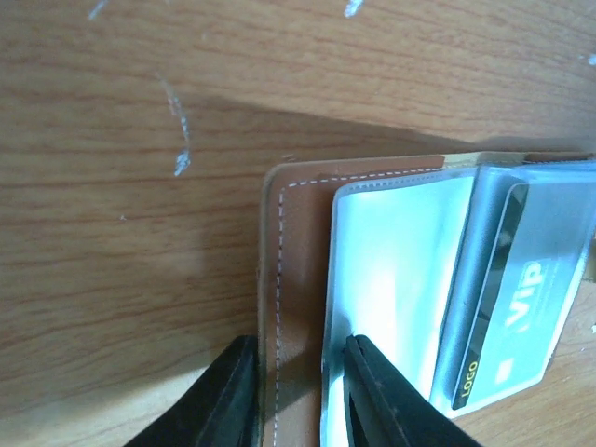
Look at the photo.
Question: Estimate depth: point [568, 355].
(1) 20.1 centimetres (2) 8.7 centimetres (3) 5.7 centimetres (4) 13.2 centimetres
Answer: (1) 20.1 centimetres

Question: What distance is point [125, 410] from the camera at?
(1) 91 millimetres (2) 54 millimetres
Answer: (1) 91 millimetres

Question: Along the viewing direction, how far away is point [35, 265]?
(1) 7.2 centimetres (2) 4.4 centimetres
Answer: (1) 7.2 centimetres

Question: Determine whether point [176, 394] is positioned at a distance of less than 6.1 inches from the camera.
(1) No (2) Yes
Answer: (2) Yes

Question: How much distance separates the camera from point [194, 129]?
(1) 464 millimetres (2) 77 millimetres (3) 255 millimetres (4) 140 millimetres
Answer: (2) 77 millimetres

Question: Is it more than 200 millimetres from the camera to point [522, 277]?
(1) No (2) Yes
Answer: (1) No

